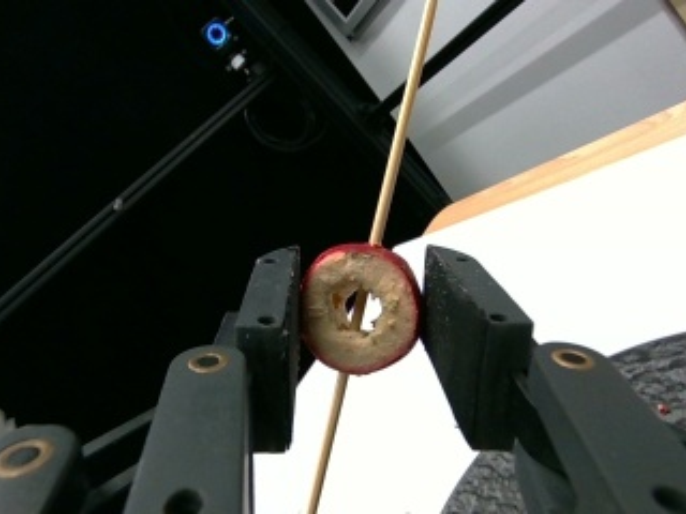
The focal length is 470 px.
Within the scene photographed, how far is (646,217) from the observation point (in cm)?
29.2

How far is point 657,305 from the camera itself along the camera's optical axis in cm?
23.6

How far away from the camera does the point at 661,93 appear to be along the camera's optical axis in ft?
3.963

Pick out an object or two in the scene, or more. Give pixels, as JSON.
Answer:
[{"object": "fruit ring", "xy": [361, 309]}]

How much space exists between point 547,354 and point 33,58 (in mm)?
1399

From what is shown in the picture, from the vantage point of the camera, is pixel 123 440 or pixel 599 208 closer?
pixel 123 440

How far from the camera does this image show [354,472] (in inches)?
12.48

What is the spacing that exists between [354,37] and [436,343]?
164.0 centimetres

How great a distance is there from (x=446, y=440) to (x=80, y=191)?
113.2 cm

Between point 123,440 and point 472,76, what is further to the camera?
point 472,76

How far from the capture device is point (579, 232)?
0.331 meters

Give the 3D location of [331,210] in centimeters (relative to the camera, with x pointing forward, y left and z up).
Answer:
(146.9, 3.8, 14.5)

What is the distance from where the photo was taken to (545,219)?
382mm

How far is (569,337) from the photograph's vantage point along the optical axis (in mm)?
265

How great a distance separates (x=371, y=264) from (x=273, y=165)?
4.433 ft

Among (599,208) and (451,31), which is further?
(451,31)

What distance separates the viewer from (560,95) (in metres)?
1.338

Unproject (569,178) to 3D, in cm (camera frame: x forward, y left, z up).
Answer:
(42.4, -20.2, 7.0)
